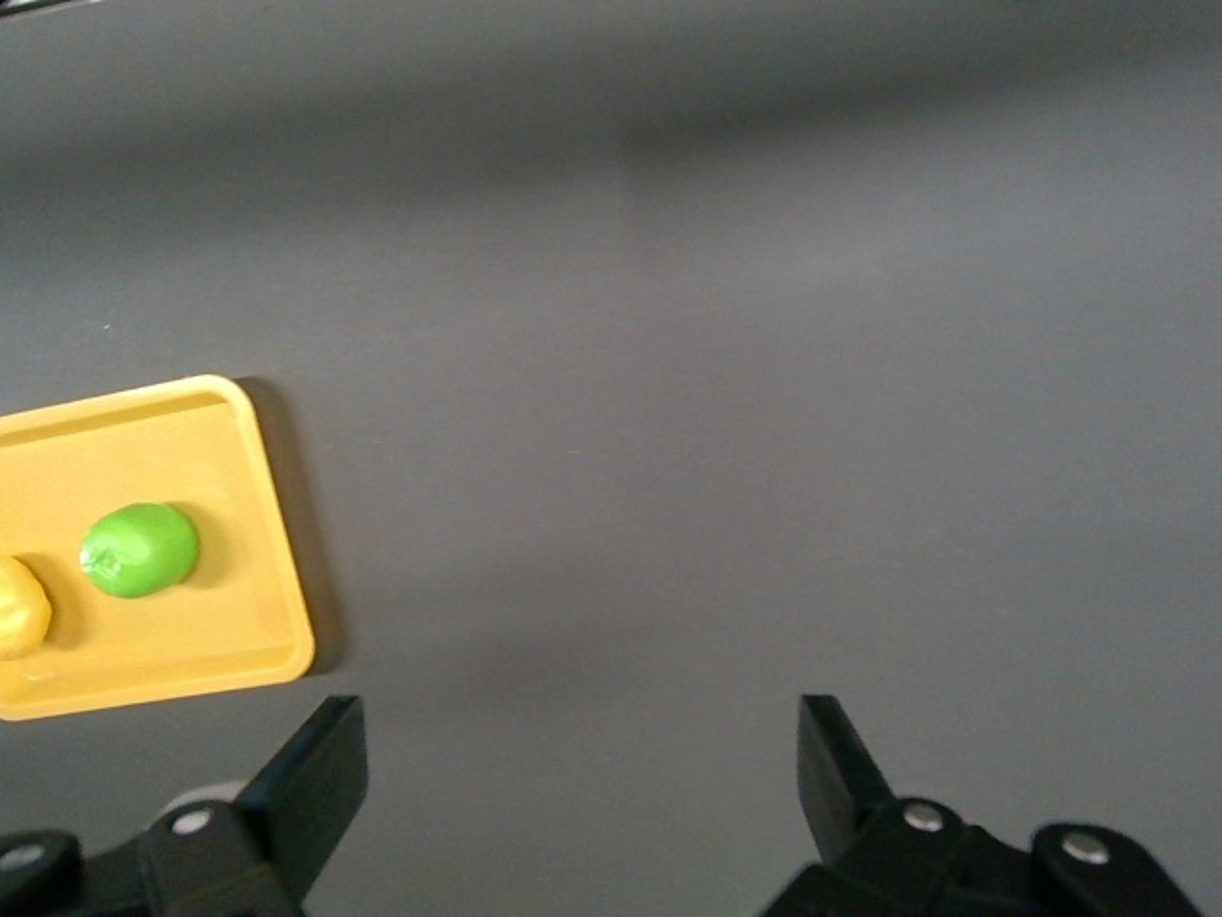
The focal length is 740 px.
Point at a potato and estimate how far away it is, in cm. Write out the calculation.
Position in the image: (21, 606)
Endpoints: (26, 566), (26, 654)
Size in pixels = 654 - 566 = 88 px
True size ~ 7.5 cm
Depth = focal length * true size / size in pixels = 740 * 7.5 / 88 = 63.1 cm
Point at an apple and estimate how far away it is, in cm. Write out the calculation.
Position in the image: (140, 549)
Endpoints: (125, 507), (154, 594)
Size in pixels = sqrt((154 - 125)**2 + (594 - 507)**2) = 92 px
True size ~ 7.3 cm
Depth = focal length * true size / size in pixels = 740 * 7.3 / 92 = 58.7 cm
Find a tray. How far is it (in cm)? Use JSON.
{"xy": [230, 660], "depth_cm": 65.0}
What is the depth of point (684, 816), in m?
0.64
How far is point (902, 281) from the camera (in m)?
0.55
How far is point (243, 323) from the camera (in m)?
0.60
